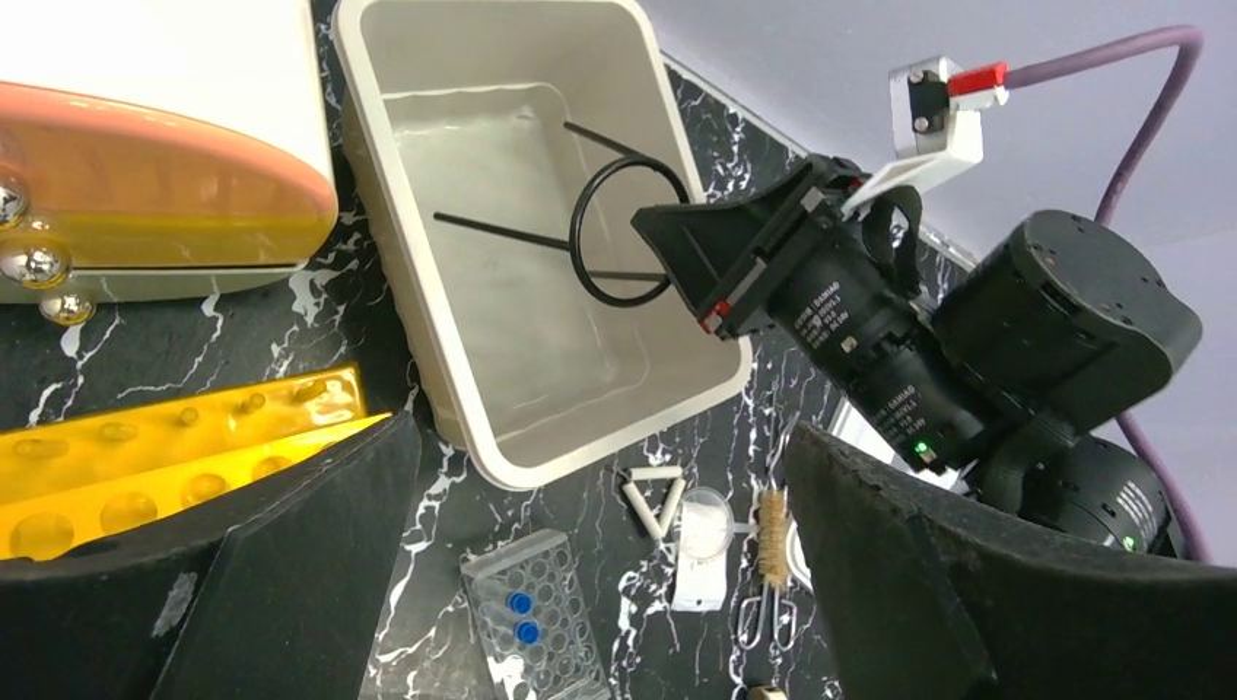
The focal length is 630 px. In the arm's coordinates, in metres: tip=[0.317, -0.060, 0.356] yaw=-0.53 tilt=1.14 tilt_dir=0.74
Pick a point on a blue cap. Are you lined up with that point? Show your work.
Blue cap: pixel (525, 630)
Spot straight below the gripper: (336, 452)
Gap right in the picture ≈ 0.107 m
Gap up in the picture ≈ -0.112 m
Picture right, in the arm's axes = (cos(yaw), sin(yaw)) = (cos(-0.53), sin(-0.53)) = (0.863, -0.506)
Picture up, in the arm's axes = (-sin(yaw), cos(yaw)) = (0.506, 0.863)
Move = gap right × picture right + gap up × picture up = 0.107 × (0.863, -0.506) + (-0.112) × (0.506, 0.863) = (0.036, -0.151) m
Goal = tip + move = (0.317, -0.060) + (0.036, -0.151) = (0.353, -0.211) m
Length of the move = √(0.036² + (-0.151)²) = 0.155 m
Lined up (within 0.02 m)? 0.155 ≥ 0.02, so no
